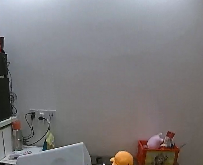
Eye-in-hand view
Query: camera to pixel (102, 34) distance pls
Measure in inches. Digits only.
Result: 58.2
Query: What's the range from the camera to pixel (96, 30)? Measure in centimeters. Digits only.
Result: 147.8
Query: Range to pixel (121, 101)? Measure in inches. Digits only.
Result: 57.4
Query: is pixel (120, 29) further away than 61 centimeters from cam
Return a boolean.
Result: true
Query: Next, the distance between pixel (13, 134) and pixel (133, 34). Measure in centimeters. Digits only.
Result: 134.0
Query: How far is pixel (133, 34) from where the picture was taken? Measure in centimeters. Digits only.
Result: 147.5
